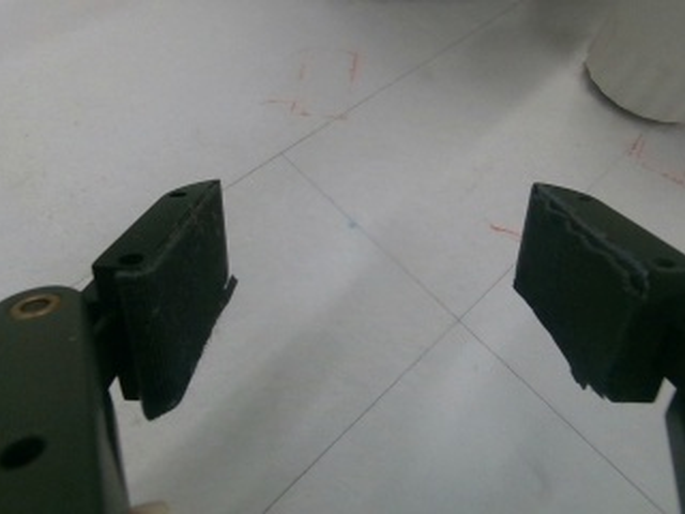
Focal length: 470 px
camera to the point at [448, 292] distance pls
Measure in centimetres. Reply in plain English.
The range from the camera to the point at [448, 292] is 15.9 centimetres.
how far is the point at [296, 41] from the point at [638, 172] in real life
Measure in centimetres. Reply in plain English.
Straight-line distance, the point at [638, 172] to the point at [296, 41]: 16.0 centimetres.
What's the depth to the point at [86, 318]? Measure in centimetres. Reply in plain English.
Relative to the camera, the point at [86, 318] sits at a depth of 7.2 centimetres.
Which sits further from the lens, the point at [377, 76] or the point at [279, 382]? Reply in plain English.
Measured from the camera, the farther of the point at [279, 382] and the point at [377, 76] is the point at [377, 76].
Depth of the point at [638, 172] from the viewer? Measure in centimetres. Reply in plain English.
The point at [638, 172] has a depth from the camera of 19.1 centimetres.
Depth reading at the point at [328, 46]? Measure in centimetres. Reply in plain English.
In this image, the depth of the point at [328, 46] is roughly 21.5 centimetres.
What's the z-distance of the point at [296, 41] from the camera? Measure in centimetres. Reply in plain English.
The camera's distance to the point at [296, 41] comes out to 21.5 centimetres.
